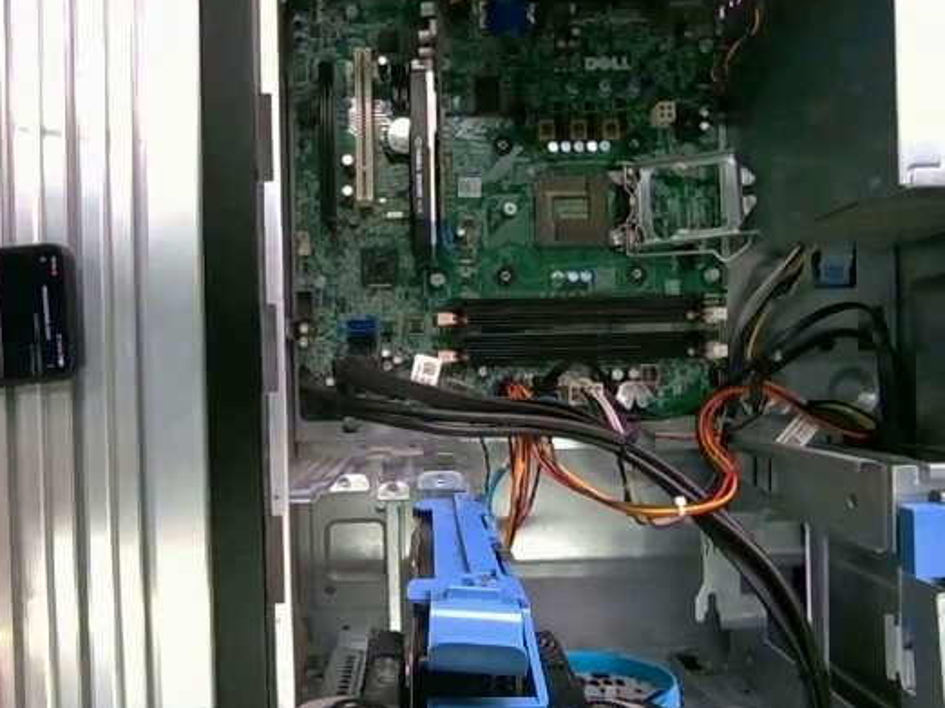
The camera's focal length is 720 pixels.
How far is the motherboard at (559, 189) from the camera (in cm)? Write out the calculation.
Actual size ≈ 24.6 cm
Edges: (294, 189), (741, 189)
Apparent size = 741 - 294 = 447 px
Distance from the camera = focal length * actual size / apparent size = 720 * 24.6 / 447 = 39.6 cm
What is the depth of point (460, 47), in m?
0.41
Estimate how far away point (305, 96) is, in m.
0.41
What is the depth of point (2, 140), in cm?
42.2
